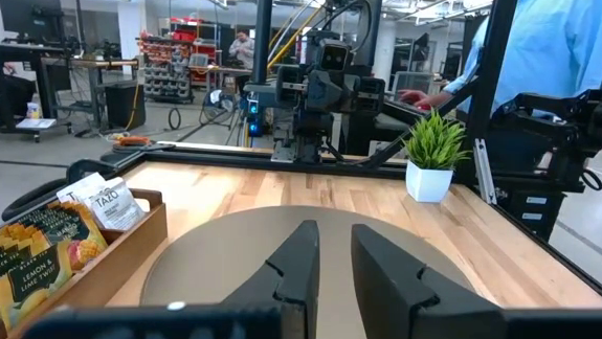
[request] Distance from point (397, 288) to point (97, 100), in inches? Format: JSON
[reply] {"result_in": 162.4}
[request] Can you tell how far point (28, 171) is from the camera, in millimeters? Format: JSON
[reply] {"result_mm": 2300}
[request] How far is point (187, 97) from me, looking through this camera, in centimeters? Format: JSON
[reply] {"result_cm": 417.7}
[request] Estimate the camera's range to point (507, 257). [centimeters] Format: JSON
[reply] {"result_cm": 47.3}
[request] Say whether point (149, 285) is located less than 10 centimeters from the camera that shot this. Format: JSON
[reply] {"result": false}
